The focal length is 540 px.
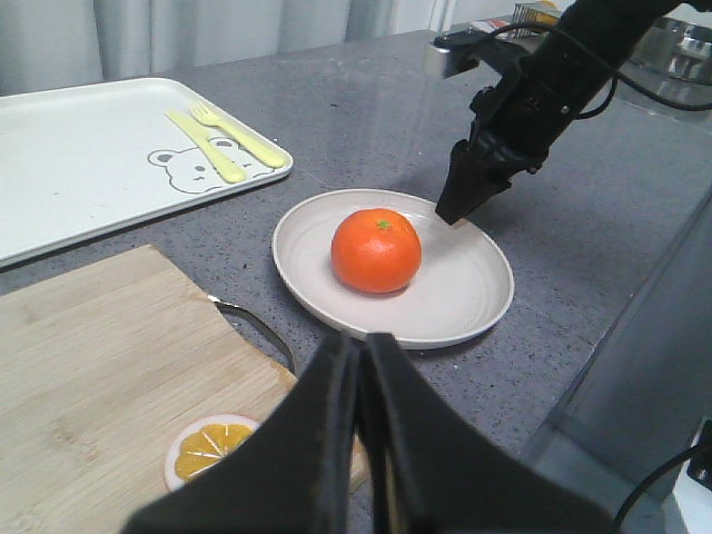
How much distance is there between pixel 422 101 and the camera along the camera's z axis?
82.5cm

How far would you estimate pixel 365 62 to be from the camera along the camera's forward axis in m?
0.931

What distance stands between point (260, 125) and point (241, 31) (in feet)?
0.857

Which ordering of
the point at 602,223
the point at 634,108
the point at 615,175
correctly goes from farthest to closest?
the point at 634,108, the point at 615,175, the point at 602,223

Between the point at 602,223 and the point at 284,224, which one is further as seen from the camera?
the point at 602,223

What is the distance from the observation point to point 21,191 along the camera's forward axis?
0.469 meters

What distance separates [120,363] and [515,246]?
1.209 feet

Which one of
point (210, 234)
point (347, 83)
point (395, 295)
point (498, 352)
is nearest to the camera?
point (498, 352)

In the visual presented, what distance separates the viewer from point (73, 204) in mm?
468

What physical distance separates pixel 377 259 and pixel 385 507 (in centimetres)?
32.6

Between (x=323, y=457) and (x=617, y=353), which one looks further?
(x=617, y=353)

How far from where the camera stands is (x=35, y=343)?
33.0 centimetres

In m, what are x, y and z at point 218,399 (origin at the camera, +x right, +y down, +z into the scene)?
(-0.081, 0.092, 0.319)

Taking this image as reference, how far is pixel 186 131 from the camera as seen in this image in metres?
0.604

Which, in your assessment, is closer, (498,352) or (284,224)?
(498,352)

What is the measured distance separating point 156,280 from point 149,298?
19 millimetres

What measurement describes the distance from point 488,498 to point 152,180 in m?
0.508

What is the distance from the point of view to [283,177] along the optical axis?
1.878ft

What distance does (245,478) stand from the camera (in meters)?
0.066

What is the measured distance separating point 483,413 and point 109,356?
240 mm

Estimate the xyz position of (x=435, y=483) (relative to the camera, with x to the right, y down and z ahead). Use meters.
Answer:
(0.009, 0.029, 0.065)

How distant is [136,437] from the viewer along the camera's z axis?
0.292 metres

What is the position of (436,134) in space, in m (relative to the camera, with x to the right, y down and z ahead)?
(0.107, -0.145, 0.732)
